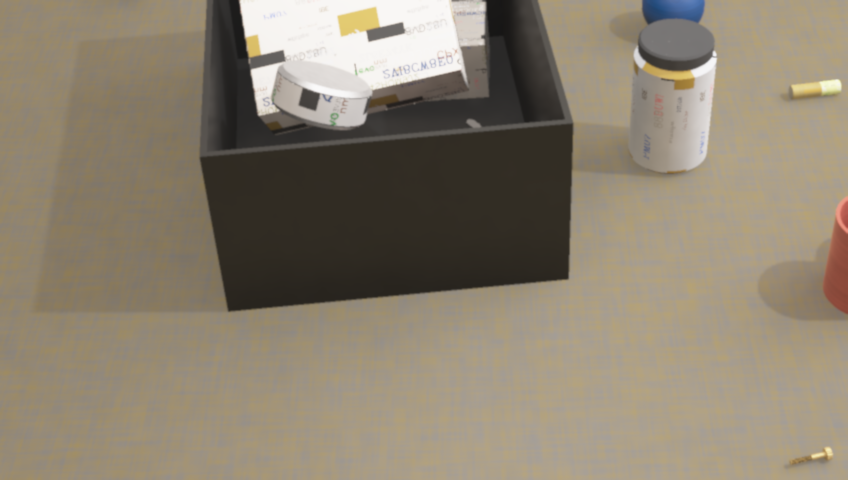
Prompt: What's the span of the jar seen at [671, 95] along its longest direction? [cm]
Response: 15 cm or so.

Prompt: Compared to 4 cm, is the jar seen at [671, 95] wider? Yes or no?
Response: yes

